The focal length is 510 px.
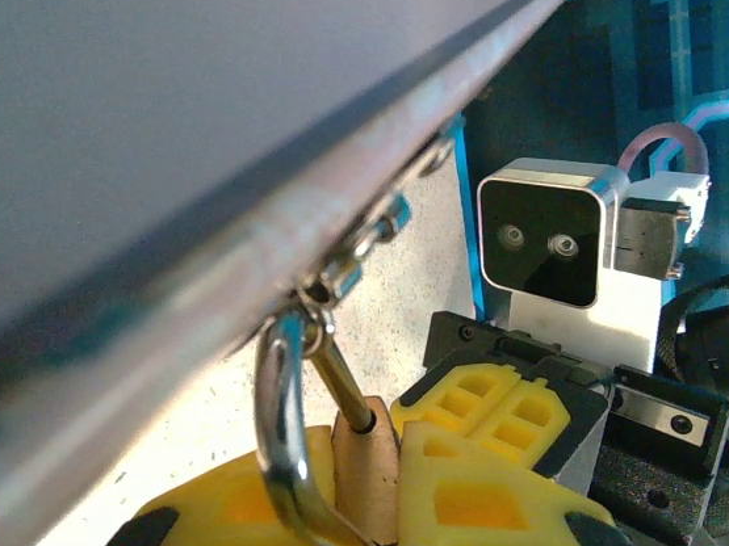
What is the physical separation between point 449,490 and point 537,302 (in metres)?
0.13

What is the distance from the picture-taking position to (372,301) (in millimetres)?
386

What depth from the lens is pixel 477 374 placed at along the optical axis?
16.4 centimetres

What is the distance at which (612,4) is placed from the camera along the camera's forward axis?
21.41 inches

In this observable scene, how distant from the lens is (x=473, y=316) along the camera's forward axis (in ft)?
2.03

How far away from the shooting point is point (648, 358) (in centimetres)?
17.3

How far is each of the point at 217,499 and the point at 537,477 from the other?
4.3 cm

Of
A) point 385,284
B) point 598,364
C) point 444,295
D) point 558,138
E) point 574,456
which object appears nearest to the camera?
point 574,456

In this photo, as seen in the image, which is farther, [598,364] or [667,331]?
[667,331]

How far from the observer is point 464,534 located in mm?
58

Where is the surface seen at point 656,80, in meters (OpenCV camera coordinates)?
(0.314, -0.207, 0.543)

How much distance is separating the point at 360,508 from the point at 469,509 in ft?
0.05

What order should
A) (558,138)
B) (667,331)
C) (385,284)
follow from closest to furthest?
(667,331) → (385,284) → (558,138)

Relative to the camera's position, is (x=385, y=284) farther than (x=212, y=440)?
Yes

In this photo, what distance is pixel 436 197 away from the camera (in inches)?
20.57

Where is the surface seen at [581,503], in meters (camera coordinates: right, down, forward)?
(0.027, 0.029, 0.064)

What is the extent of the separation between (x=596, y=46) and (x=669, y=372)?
46.4 cm

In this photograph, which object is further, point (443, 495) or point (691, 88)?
point (691, 88)

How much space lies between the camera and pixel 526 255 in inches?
6.73

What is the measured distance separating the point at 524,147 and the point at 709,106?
0.626ft

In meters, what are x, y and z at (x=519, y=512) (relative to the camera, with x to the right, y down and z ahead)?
(0.019, 0.029, 0.062)

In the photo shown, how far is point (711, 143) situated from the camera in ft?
1.76

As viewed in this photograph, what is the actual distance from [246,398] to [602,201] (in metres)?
0.19
